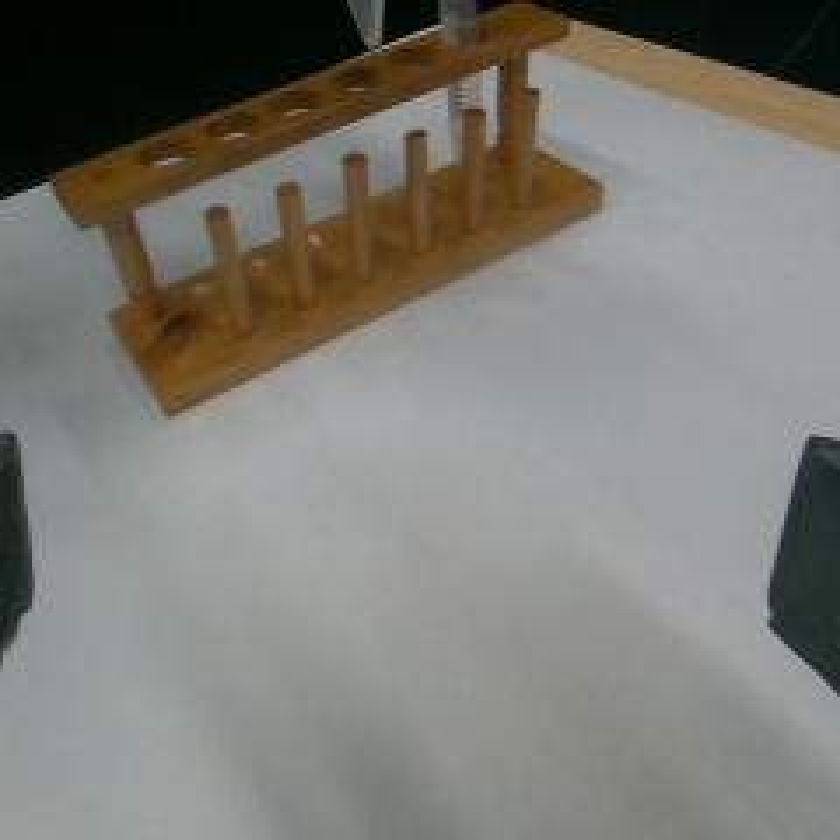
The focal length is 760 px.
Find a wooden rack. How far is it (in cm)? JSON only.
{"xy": [211, 327], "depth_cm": 33.2}
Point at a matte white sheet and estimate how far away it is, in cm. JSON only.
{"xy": [397, 621], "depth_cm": 24.1}
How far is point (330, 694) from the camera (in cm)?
22.7
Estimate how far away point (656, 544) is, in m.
0.25
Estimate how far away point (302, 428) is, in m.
0.30
